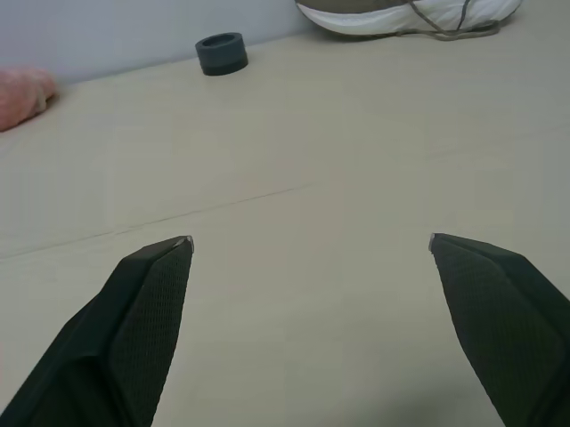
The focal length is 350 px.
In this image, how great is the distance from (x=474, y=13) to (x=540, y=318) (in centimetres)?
51.3

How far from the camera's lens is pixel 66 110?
45.4 cm

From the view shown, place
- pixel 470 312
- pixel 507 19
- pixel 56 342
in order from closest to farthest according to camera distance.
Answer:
pixel 56 342 → pixel 470 312 → pixel 507 19

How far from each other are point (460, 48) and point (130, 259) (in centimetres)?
47.9

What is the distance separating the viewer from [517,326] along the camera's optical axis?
0.219 feet

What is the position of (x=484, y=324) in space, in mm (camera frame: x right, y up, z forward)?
(44, -24, 78)

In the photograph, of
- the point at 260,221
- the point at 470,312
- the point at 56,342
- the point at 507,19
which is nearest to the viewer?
the point at 56,342

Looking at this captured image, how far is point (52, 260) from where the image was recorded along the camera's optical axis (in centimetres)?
22.5

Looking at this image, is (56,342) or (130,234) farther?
(130,234)

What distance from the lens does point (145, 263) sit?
0.245ft

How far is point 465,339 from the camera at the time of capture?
8.6 centimetres

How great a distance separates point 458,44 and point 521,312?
472mm

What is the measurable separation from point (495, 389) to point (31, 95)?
57.2cm

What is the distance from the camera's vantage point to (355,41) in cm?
50.3

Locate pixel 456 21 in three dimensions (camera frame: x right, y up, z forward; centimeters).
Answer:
(22.3, 24.9, 45.2)

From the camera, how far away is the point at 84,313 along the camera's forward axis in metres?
0.064

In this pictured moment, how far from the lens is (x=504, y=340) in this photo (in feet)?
0.231

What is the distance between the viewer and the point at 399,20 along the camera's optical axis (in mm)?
472

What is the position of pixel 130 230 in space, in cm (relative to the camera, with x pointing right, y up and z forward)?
(-10.3, -1.1, 23.8)

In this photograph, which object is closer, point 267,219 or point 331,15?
point 267,219

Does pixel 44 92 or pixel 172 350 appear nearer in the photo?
pixel 172 350

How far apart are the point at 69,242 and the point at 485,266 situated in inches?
9.76
